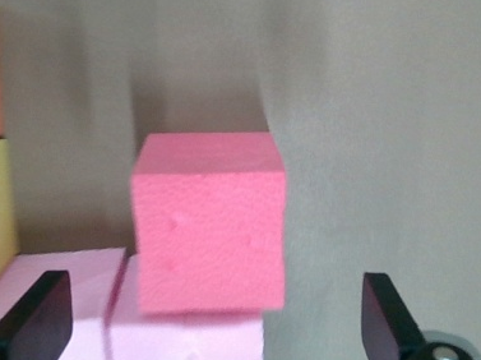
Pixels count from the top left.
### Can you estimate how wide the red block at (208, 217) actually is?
approximately 5.5 cm

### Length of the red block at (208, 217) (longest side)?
approximately 8.0 cm

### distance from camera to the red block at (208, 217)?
approximately 18.3 cm

